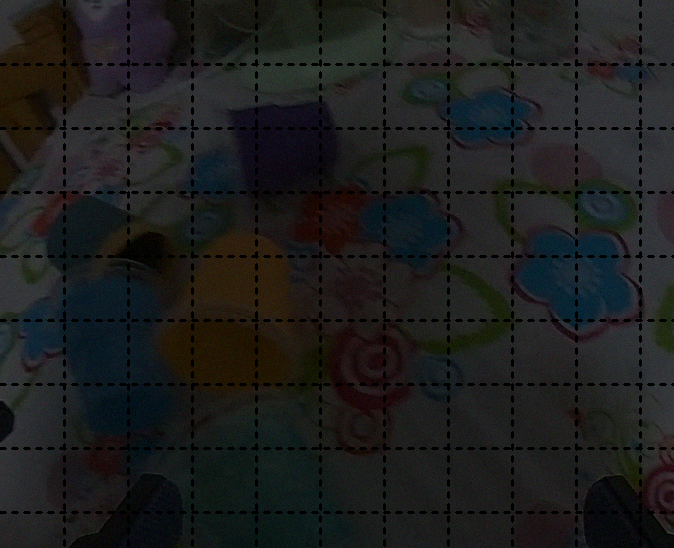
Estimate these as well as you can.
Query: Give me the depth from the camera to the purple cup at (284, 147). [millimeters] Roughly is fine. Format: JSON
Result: {"answer_mm": 352}
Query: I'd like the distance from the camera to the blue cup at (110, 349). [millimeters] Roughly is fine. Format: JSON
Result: {"answer_mm": 256}
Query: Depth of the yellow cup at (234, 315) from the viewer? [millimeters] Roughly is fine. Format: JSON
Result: {"answer_mm": 234}
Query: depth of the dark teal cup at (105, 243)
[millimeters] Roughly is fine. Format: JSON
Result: {"answer_mm": 312}
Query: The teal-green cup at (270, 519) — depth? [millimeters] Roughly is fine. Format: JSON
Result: {"answer_mm": 174}
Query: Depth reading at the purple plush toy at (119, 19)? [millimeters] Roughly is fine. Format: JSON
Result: {"answer_mm": 527}
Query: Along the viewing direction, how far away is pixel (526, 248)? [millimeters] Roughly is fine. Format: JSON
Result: {"answer_mm": 305}
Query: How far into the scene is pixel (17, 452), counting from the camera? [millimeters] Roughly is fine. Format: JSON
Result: {"answer_mm": 295}
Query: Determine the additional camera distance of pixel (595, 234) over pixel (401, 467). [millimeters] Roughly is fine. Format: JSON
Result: {"answer_mm": 64}
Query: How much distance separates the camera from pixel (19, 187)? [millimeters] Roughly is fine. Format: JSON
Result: {"answer_mm": 530}
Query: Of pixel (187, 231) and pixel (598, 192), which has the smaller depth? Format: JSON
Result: {"answer": "pixel (598, 192)"}
